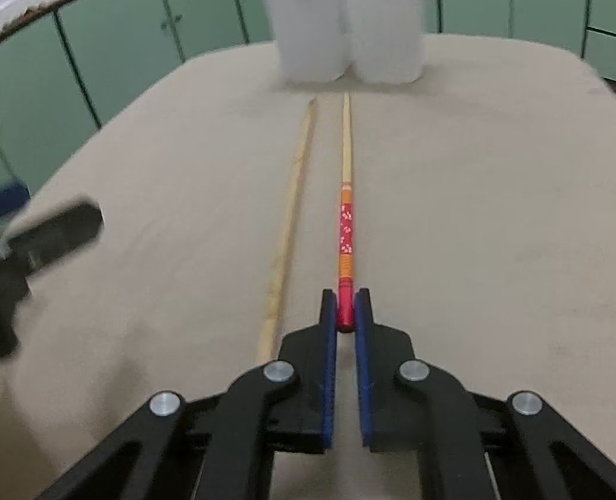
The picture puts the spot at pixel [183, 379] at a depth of 5.8 in.
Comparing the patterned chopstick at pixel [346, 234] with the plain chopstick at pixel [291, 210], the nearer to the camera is the patterned chopstick.
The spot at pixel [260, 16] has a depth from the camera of 67.4 in.
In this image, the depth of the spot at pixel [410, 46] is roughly 10.7 in.
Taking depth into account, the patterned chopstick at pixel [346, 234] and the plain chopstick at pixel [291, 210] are 2.0 in apart.
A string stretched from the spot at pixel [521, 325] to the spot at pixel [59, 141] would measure 61.7 in.
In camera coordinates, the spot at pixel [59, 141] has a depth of 45.8 in.
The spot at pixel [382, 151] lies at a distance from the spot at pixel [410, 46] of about 5.0 in.
